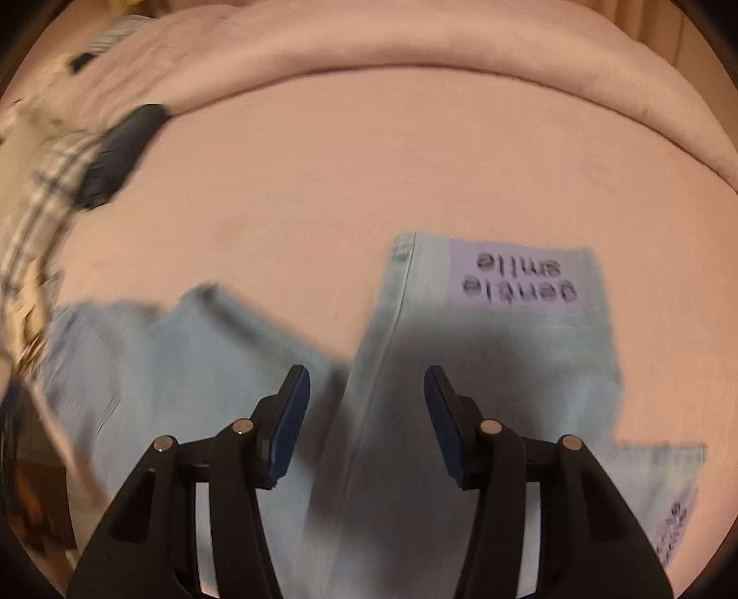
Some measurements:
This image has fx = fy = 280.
Depth comparison of the point at column 159, row 300 and the jeans at column 415, row 299: the farther is the point at column 159, row 300.
The camera's distance to the point at column 217, row 263 comes out to 8 inches.
Looking through the camera, the point at column 563, row 304 is about 6 inches away.
Measured in 3D, the distance from the jeans at column 415, row 299 to the lilac label at column 521, row 276 is 3 inches.
The distance from the camera to the lilac label at column 521, row 276 is 6 inches.
